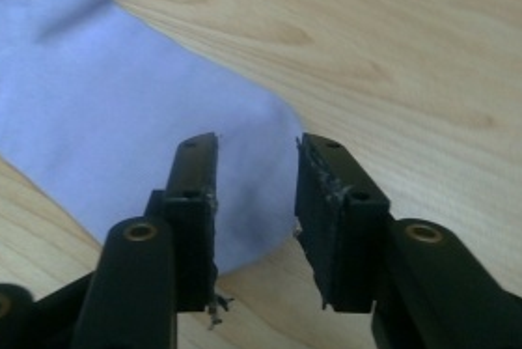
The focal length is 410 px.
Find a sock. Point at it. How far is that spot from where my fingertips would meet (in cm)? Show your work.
Where the fingertips would meet: pixel (249, 174), depth: about 11.2 cm
Sock: pixel (27, 64), depth: about 17.4 cm
Ahead = object depth - fingertip depth = 17.4 - 11.2 = 6.2 cm
Right of the fingertips: about -9.1 cm
Down from the fingertips: about -4.4 cm
Total distance = sqrt(ahead^2 + right^2 + down^2) = sqrt(6.2^2 + (-9.1)^2 + (-4.4)^2) = 11.9 cm
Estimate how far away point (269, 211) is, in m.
0.141
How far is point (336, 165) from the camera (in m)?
0.085
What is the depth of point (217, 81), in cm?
17.1
